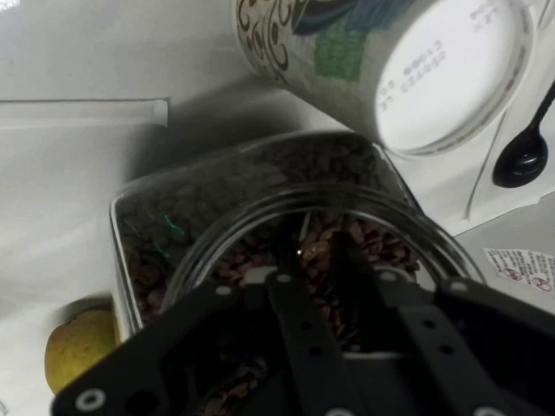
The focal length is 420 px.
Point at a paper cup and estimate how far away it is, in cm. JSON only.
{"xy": [409, 65], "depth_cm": 13.6}
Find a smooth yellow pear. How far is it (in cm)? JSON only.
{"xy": [85, 340], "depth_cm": 27.1}
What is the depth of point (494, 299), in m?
0.114
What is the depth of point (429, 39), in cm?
13.3
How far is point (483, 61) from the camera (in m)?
0.145
